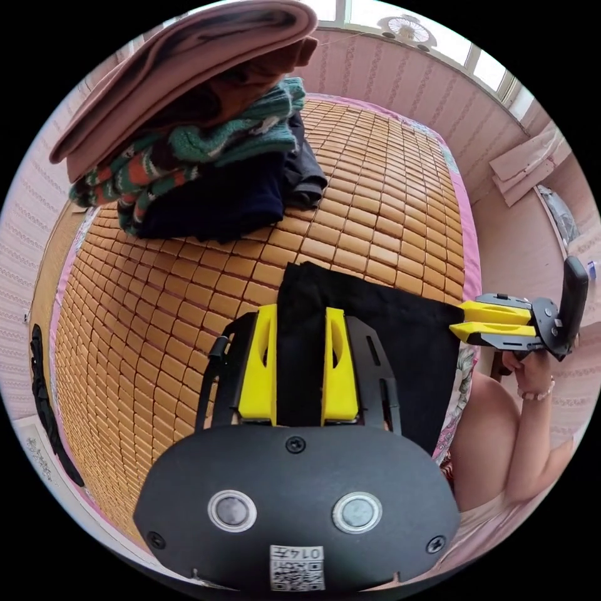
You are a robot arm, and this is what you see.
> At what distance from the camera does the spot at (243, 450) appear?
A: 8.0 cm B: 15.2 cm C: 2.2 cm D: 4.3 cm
D: 4.3 cm
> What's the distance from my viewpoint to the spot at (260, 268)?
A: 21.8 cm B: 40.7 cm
A: 21.8 cm
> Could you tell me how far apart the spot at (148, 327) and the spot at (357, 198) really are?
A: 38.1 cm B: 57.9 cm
A: 38.1 cm
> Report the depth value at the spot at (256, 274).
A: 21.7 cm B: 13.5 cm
A: 21.7 cm
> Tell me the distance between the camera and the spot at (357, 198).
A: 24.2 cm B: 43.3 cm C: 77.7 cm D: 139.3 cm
A: 24.2 cm
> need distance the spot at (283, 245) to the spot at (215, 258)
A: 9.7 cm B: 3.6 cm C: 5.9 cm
A: 9.7 cm
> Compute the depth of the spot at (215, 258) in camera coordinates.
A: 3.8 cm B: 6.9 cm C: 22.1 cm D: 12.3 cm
C: 22.1 cm
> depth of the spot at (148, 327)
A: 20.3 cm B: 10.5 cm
A: 20.3 cm
